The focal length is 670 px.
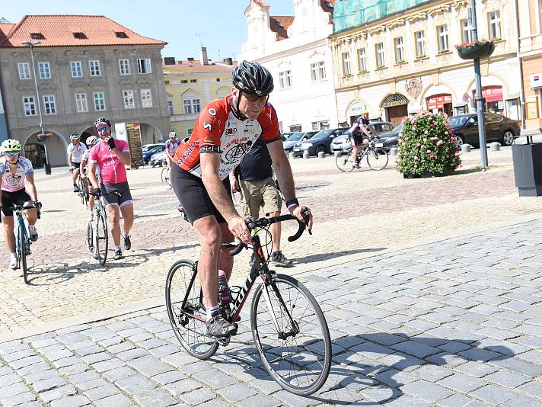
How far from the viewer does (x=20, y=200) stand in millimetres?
8610

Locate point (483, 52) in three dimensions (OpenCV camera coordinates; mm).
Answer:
(5354, -3817, 17127)

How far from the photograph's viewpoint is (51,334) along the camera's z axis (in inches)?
214

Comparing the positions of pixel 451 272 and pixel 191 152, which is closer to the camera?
pixel 191 152

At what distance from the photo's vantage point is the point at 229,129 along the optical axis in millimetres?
4114

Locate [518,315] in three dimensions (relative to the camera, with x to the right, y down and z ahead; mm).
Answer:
(1768, 796, 4843)

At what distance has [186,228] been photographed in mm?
11433

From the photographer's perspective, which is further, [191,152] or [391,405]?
[191,152]

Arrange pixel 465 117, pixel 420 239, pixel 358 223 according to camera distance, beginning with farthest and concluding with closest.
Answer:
1. pixel 465 117
2. pixel 358 223
3. pixel 420 239

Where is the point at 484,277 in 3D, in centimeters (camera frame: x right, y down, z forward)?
(189, 65, 600)

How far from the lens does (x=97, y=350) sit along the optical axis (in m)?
4.91

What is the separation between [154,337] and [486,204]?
7.11m

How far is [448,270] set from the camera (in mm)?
6373

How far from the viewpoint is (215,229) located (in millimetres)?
4195

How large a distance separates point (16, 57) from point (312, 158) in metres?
39.2

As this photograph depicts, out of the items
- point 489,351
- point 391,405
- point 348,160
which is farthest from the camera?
point 348,160

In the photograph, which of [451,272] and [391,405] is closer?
[391,405]

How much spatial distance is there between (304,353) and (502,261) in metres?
3.35

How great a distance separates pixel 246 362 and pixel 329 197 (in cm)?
1012

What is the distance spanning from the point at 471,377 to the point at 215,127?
205cm

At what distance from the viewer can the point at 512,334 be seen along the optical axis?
14.5 ft

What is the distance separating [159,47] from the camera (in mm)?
67156

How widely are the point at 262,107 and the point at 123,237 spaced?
626 centimetres
